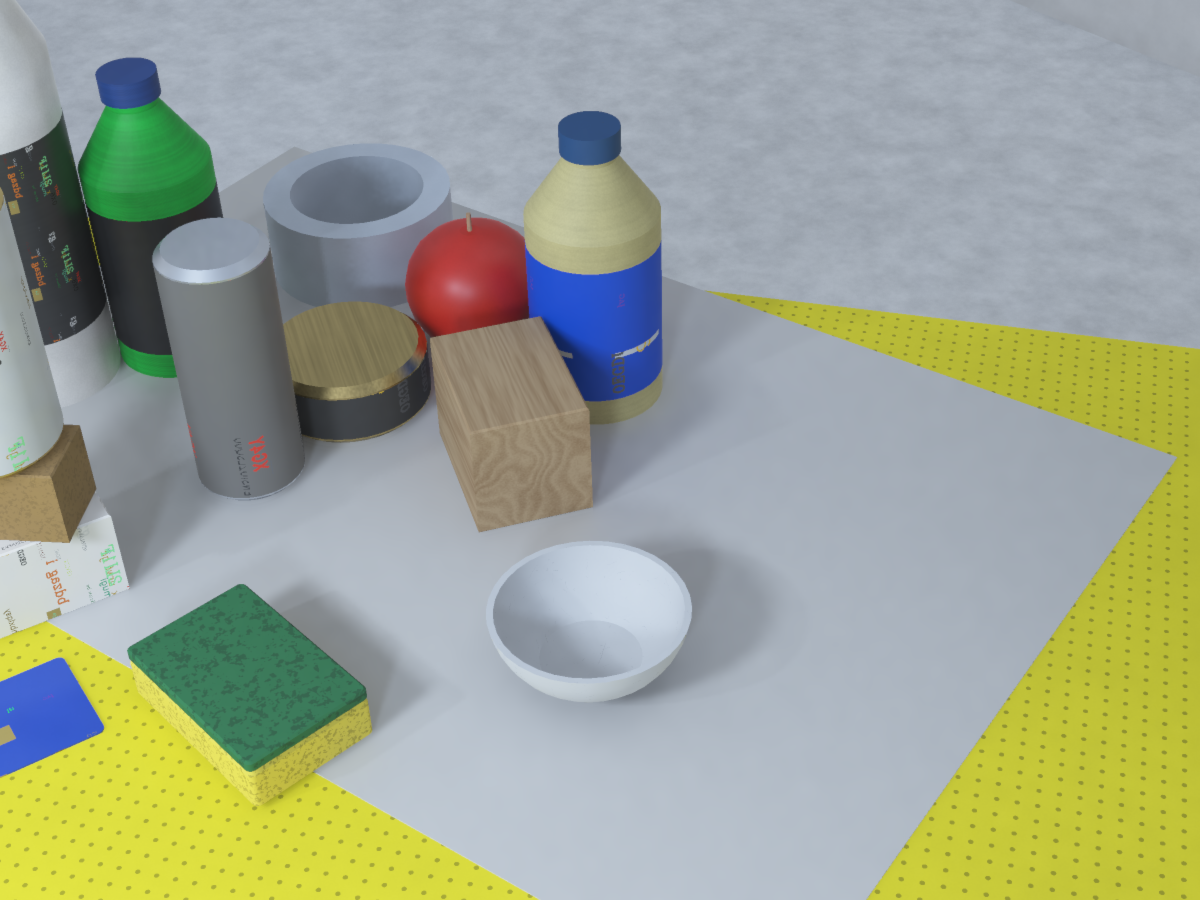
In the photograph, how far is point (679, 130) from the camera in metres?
3.07

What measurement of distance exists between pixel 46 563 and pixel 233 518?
0.330ft

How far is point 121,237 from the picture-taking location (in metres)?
0.91

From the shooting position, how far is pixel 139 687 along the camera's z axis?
775 mm

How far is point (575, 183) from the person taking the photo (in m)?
0.86

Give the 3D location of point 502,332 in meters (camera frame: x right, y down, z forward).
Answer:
(-0.048, -0.058, 0.884)

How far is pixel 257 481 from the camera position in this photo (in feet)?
2.86

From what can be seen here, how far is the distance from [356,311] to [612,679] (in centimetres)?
30.1

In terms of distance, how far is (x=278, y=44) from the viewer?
11.052 ft

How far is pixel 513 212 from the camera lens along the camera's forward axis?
286.9 cm

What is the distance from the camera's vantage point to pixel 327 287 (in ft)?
3.29

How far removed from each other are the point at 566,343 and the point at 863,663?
22.6 centimetres

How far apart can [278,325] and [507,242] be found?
15.5 centimetres

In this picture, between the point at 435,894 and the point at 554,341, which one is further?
the point at 554,341

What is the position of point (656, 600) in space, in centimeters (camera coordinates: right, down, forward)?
(2.5, 6.7, 79.4)

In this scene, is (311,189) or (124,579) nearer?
(124,579)

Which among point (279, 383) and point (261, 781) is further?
point (279, 383)
